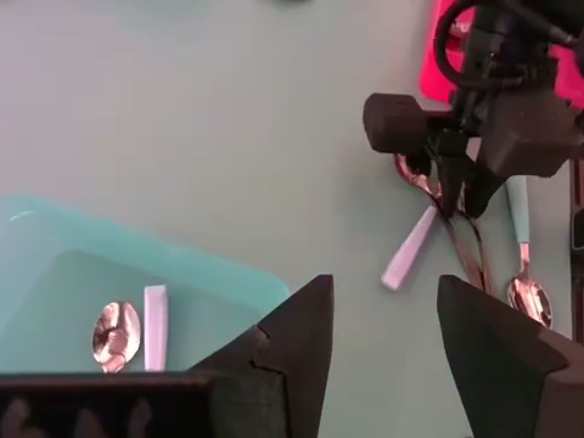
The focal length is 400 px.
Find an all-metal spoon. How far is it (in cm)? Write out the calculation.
Pixel: (117, 327)
Opposite edges: (93, 337), (139, 337)
Size in the image = 139 - 93 = 46 px
Actual size ~ 2.9 cm
Depth = focal length * actual size / size in the image = 400 * 2.9 / 46 = 25.2 cm
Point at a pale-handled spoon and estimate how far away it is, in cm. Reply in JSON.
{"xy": [527, 297], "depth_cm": 32.9}
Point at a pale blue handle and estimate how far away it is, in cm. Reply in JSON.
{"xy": [520, 214], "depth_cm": 36.3}
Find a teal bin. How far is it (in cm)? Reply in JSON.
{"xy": [51, 262], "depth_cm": 27.7}
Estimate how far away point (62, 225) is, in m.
0.270
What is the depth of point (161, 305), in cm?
27.4
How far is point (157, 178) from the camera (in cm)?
31.9
